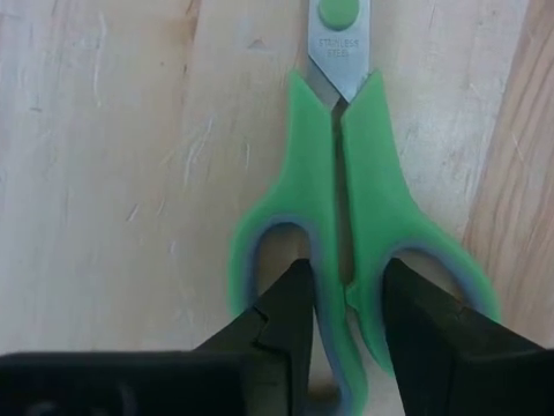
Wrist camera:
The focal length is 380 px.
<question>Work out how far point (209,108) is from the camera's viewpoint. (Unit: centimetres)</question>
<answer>About 9.3 cm.</answer>
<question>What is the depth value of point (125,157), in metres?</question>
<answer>Close to 0.099 m.</answer>
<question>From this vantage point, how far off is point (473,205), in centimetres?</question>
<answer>Somewhere near 9.5 cm.</answer>
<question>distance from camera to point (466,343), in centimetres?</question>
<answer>About 5.8 cm.</answer>
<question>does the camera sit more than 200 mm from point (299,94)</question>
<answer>No.</answer>
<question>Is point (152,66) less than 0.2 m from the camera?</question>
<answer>Yes.</answer>
